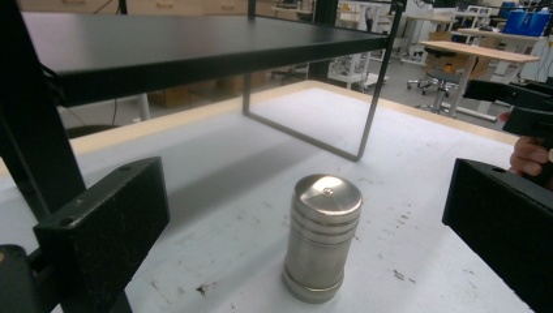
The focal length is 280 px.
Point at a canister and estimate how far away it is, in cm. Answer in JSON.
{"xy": [321, 236], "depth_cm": 15.8}
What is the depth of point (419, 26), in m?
4.237
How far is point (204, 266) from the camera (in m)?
0.209
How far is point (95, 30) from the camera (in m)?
0.189
